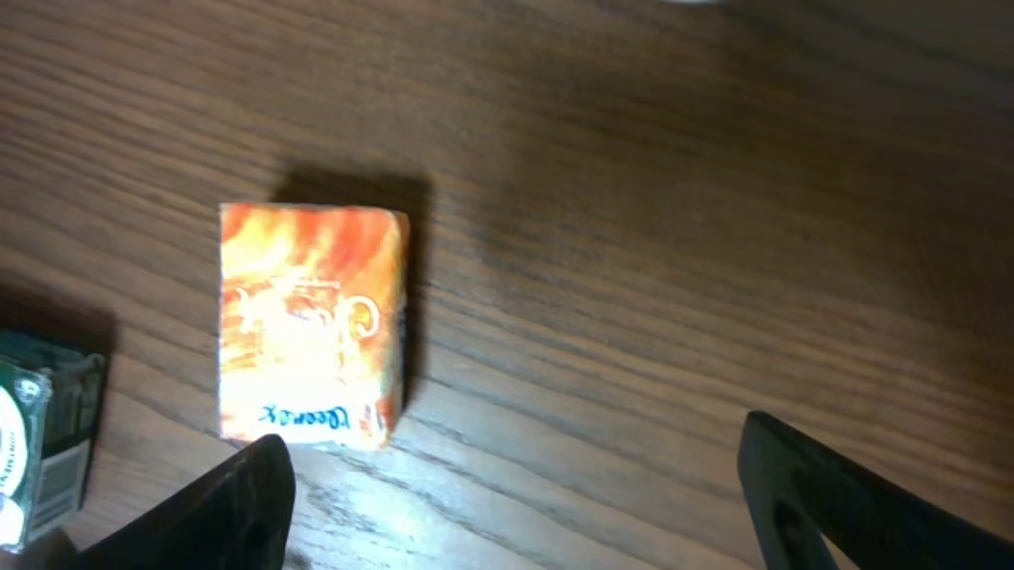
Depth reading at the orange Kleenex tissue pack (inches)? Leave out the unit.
5.8
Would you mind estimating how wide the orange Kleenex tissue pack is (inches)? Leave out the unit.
2.1
